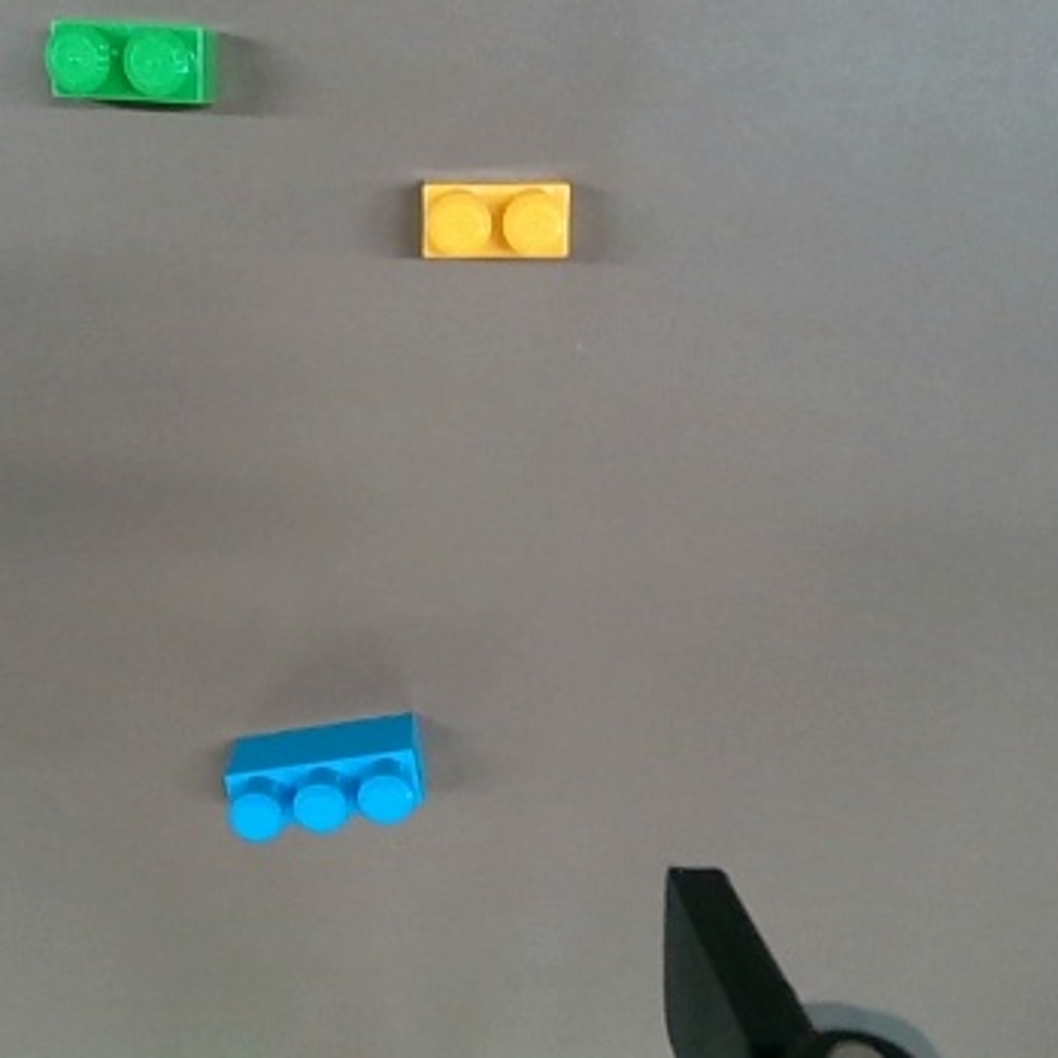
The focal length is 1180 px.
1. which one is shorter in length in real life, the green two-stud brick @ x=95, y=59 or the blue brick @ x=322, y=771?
The green two-stud brick.
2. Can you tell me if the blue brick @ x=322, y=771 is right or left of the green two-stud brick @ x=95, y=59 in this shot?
Right.
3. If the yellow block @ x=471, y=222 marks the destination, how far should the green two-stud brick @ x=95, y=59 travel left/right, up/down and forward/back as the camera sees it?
Right 15.2 cm, down 6.2 cm and forward 2.2 cm.
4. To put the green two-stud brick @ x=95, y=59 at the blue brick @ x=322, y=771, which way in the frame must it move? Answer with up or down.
Down.
